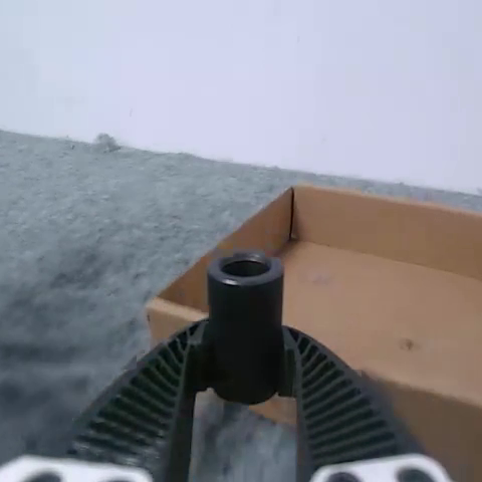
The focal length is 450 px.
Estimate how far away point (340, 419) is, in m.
0.09
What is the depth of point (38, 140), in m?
0.62
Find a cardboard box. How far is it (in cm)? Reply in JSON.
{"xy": [416, 332], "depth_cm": 25.4}
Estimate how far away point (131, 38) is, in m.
0.53
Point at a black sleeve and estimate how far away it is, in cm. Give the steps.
Pixel: (246, 325)
Opposite edges: (243, 251), (243, 403)
Size in pixels = 403 - 251 = 152 px
Actual size ≈ 4.1 cm
Depth = focal length * actual size / size in pixels = 450 * 4.1 / 152 = 12.1 cm
